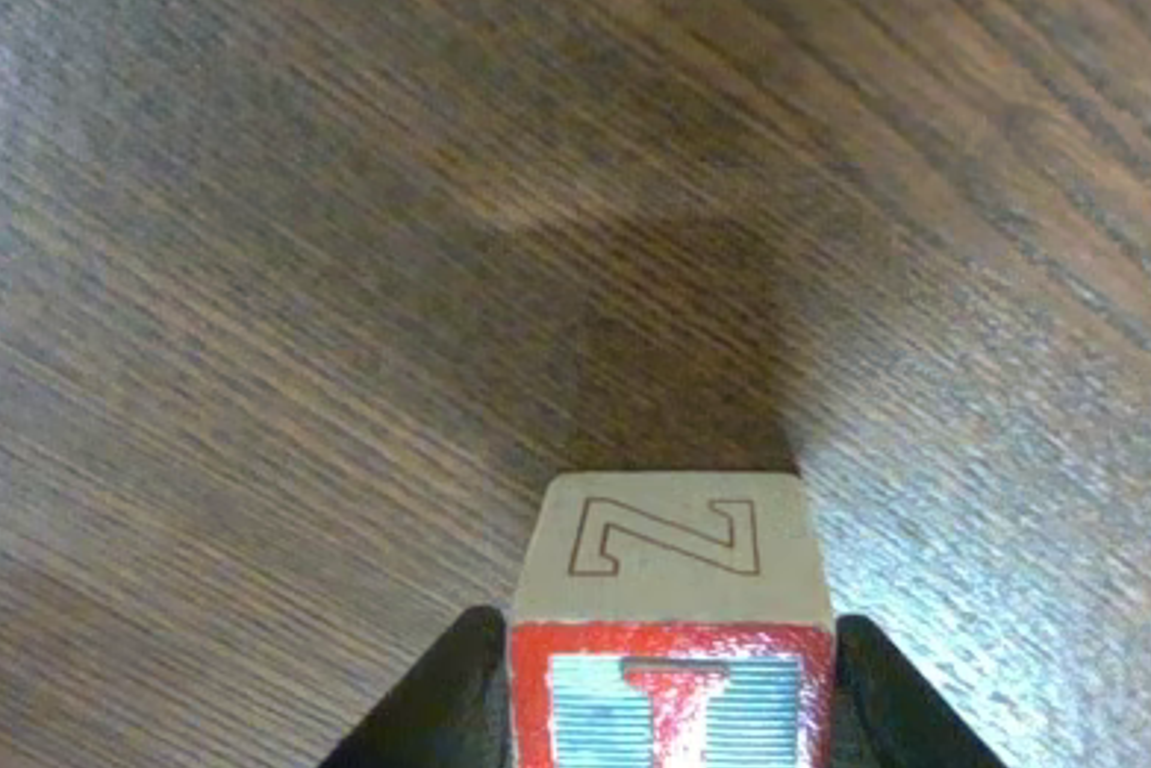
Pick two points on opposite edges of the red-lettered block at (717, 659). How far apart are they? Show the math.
Physical span ≈ 2.9 cm
Edge pixels: (510, 659), (831, 659)
Span in the image = 831 - 510 = 321 px
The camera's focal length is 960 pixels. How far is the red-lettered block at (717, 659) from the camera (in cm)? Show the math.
Depth = focal length * physical span / span in the image = 960 * 2.9 / 321 = 8.7 cm
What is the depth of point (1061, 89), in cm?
10.2
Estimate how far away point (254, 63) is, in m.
0.10
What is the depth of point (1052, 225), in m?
0.11
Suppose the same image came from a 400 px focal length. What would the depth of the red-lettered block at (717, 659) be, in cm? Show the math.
Depth = focal length * physical span / span in the image = 400 * 2.9 / 321 = 3.6 cm
